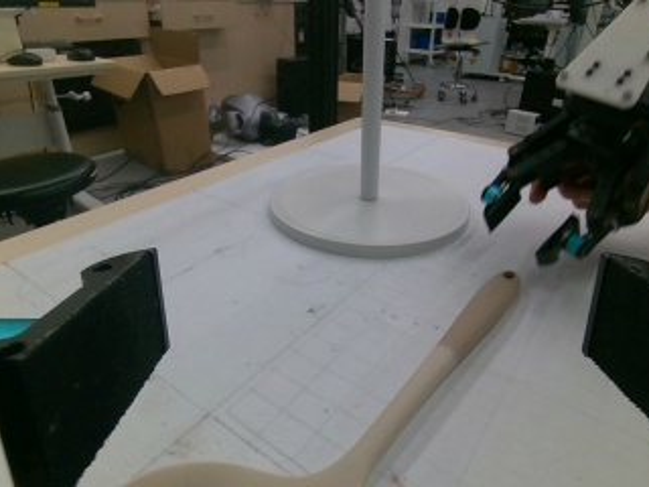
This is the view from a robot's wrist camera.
Measure the handle @ (441, 358) to pixel (540, 72), straight line.
3.17 m
please estimate depth for the handle @ (441, 358)
0.26 m
Say the depth of pixel (587, 250).
0.33 m
In this picture, how far from the camera is pixel (540, 72)?
2.86 m
How far off is pixel (157, 31) from whoever took this picture?
2.37 m
Which is more close to camera, pixel (71, 104) or pixel (15, 132)?
pixel (15, 132)
Can you tell if pixel (177, 37) is more than 4 m away from the camera? Yes or no?
no
